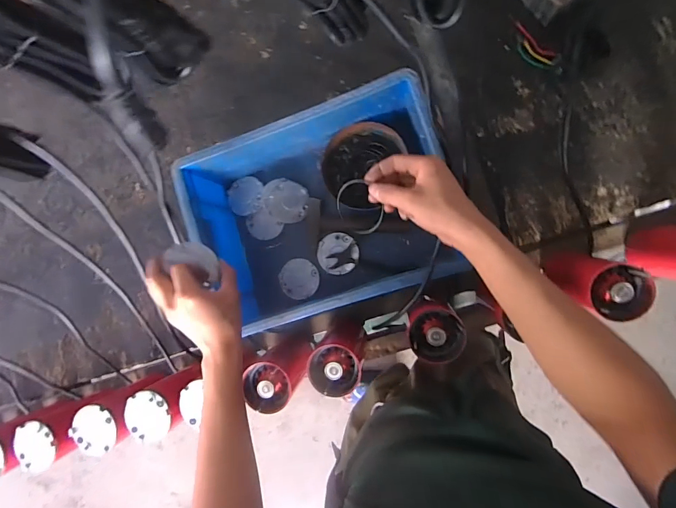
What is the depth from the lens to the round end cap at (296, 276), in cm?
69.9
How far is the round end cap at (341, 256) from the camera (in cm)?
68.2
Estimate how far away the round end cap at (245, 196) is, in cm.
70.0
